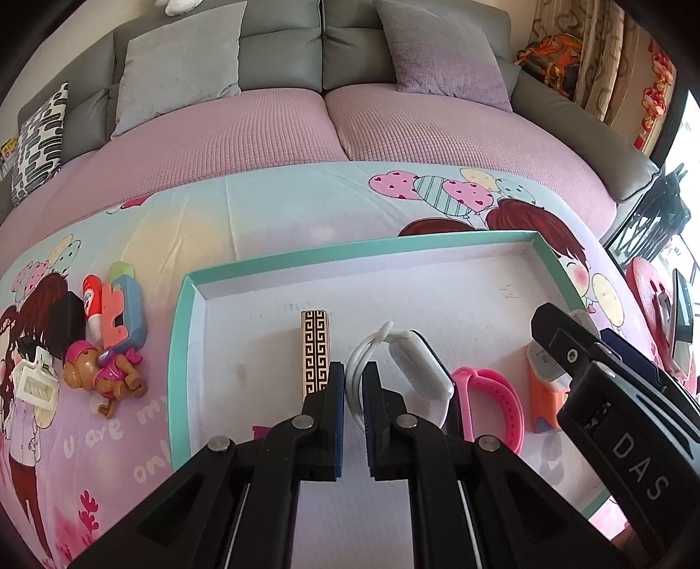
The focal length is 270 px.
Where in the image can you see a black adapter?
[64,318]

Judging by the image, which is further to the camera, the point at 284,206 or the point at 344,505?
the point at 284,206

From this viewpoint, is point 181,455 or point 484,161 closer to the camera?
point 181,455

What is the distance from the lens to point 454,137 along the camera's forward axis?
37.6cm

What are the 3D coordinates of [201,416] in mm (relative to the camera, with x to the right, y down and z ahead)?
(-90, 70, 135)

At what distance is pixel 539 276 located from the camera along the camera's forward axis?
0.662 feet

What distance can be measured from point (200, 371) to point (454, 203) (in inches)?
10.70

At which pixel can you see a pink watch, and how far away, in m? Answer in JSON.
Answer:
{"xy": [495, 402], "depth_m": 0.146}

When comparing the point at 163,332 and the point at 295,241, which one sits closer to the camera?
the point at 163,332

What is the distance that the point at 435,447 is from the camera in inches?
2.54

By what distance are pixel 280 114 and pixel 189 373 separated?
1.610ft

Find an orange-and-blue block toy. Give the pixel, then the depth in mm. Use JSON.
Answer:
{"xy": [123, 311], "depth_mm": 153}

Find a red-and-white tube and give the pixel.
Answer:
[90,301]

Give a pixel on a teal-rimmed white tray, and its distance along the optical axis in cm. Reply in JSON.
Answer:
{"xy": [181, 332], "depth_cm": 14.0}

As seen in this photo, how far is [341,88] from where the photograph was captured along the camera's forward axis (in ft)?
2.075

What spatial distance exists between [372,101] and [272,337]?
56.6 centimetres

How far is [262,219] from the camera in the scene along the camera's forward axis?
0.743ft

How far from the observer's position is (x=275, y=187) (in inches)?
10.07

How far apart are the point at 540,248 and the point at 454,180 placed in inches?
5.36

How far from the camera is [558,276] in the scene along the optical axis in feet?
0.596

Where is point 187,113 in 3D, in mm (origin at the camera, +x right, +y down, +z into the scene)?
(-384, -446, 434)

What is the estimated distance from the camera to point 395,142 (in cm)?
36.7

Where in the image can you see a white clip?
[36,385]
